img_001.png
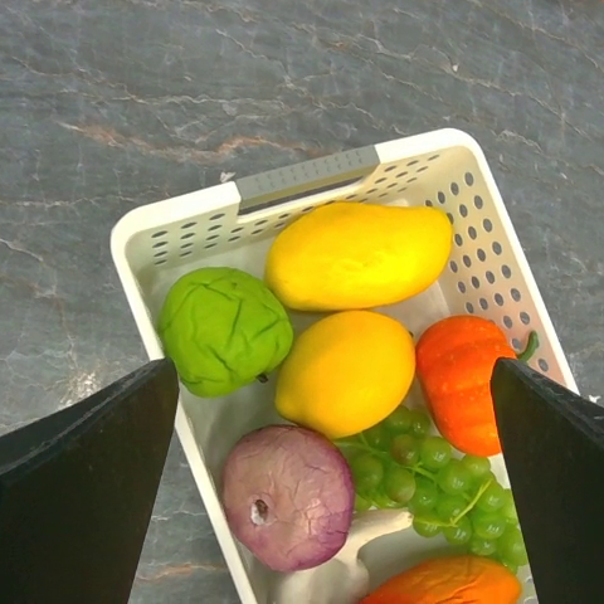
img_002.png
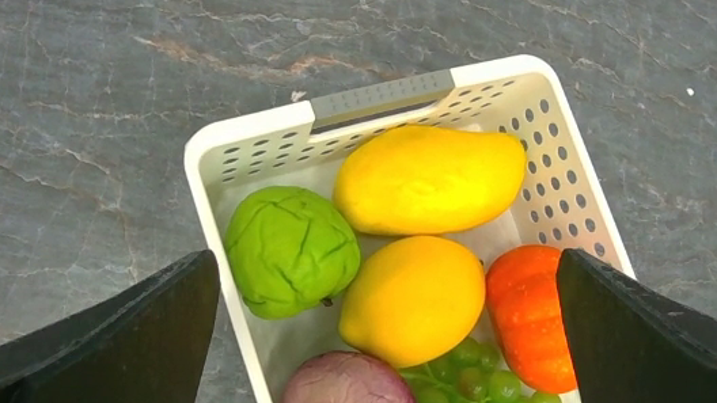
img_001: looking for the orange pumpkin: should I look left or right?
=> Right
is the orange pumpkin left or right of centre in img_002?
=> Right
